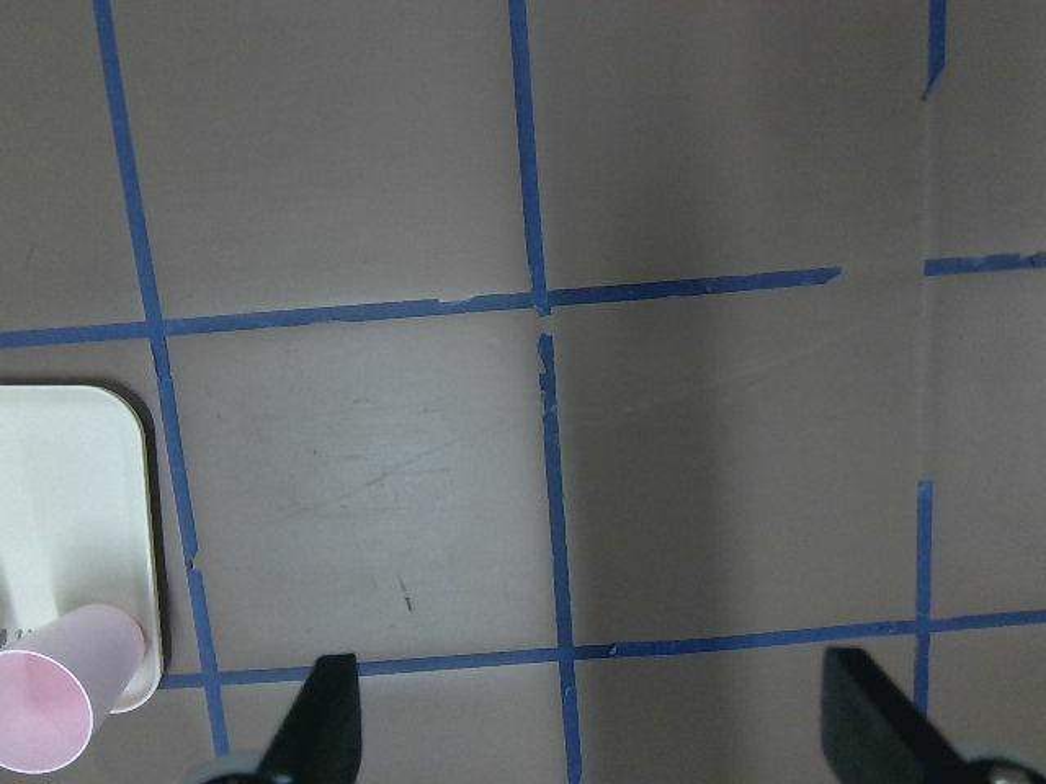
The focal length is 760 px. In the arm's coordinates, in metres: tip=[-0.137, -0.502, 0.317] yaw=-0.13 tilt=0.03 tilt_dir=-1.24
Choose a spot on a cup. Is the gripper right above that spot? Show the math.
Cup: pixel (67, 670)
Spot straight below the gripper: (545, 416)
Offset right in the picture: about -0.269 m
Offset up in the picture: about -0.125 m
Picture right, in the arm's axes = (cos(yaw), sin(yaw)) = (cos(-0.13), sin(-0.13)) = (0.992, -0.130)
Picture up, in the arm's axes = (-sin(yaw), cos(yaw)) = (0.130, 0.992)
Move = offset right * picture right + offset up * picture up = -0.269 * (0.992, -0.130) + (-0.125) * (0.130, 0.992) = (-0.283, -0.089) m
Target = tip + move = (-0.137, -0.502) + (-0.283, -0.089) = (-0.420, -0.591) m
Length of the move = sqrt((-0.283)^2 + (-0.089)^2) = 0.297 m
Lined up (within 0.02 m)? 0.297 >= 0.02, so no
